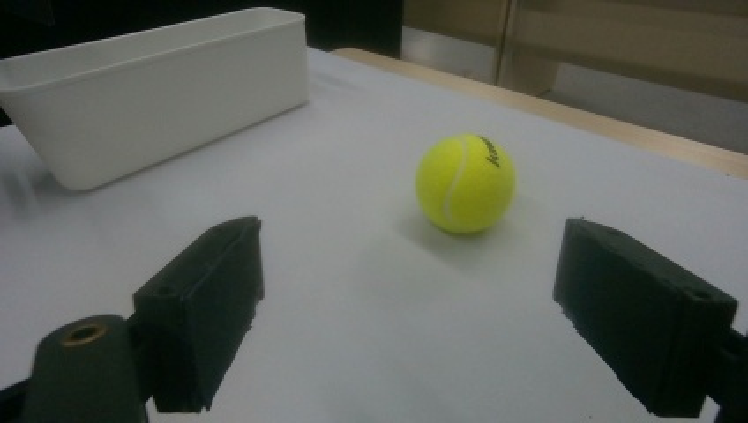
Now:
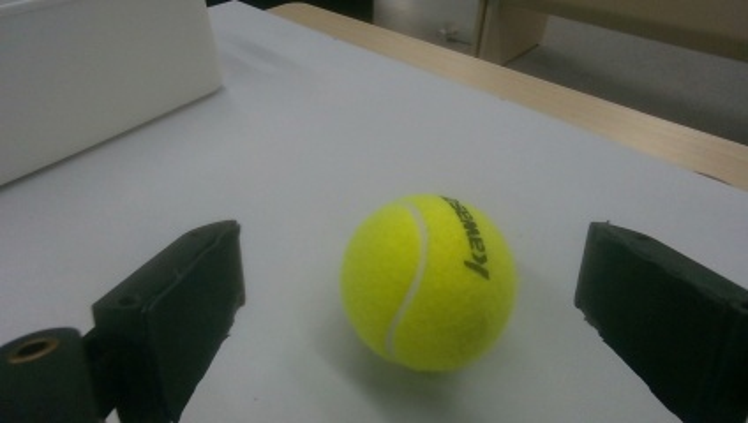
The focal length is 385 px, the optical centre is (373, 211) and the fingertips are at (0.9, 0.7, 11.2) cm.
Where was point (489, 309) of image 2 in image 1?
[500, 184]
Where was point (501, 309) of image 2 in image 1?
[507, 186]
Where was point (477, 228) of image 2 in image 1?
[493, 145]
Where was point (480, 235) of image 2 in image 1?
[495, 148]
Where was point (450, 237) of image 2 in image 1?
[478, 147]
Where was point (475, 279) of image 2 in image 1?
[492, 166]
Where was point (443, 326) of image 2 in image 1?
[475, 192]
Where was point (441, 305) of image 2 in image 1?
[474, 177]
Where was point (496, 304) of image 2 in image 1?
[504, 182]
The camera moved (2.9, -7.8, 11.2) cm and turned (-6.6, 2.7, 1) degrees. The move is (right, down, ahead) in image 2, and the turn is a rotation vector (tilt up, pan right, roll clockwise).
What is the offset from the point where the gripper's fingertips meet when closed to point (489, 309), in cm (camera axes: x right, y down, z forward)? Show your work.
In image 1: (500, 184)
Lens distortion: small
Without the rotation = (500, 184) rotated by (6.6, -2.7, -1) degrees = (481, 138)
Parallax in y = 138 - 309 = -171 px
Pixels from centre = 138 - 211 = -73 px
Depth = (focal length * move down - pixels from centre * move ahead) / parallax = (385 * (-7.8) - (-73) * 11.2) / (-171) = (-3003 - (-817.6)) / (-171) = -2185.4 / (-171) = 12.8 cm
Right of the camera = (x - centre x) * depth / focal length = (489 - 373) * 12.8 / 385 = 3.9 cm
Down from the camera = (y - centre y) * depth / focal length = (309 - 211) * 12.8 / 385 = 3.3 cm
Offset = (right, down, depth) - fingertips = (3.9, 3.3, 12.8) - (0.9, 0.7, 11.2) = (3.0, 2.6, 1.6) cm
If I closed now, would that point be between the fingertips? no
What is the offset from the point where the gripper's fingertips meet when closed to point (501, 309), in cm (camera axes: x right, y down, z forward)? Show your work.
In image 1: (507, 186)
Lens distortion: small
Without the rotation = (507, 186) rotated by (6.6, -2.7, -1) degrees = (488, 139)
Parallax in y = 139 - 309 = -170 px
Pixels from centre = 139 - 211 = -72 px
Depth = (focal length * move down - pixels from centre * move ahead) / parallax = (385 * (-7.8) - (-72) * 11.2) / (-170) = (-3003 - (-806.4)) / (-170) = -2196.6 / (-170) = 12.9 cm
Right of the camera = (x - centre x) * depth / focal length = (501 - 373) * 12.9 / 385 = 4.3 cm
Down from the camera = (y - centre y) * depth / focal length = (309 - 211) * 12.9 / 385 = 3.3 cm
Offset = (right, down, depth) - fingertips = (4.3, 3.3, 12.9) - (0.9, 0.7, 11.2) = (3.4, 2.6, 1.7) cm
If I closed now, would that point be between the fingertips? no
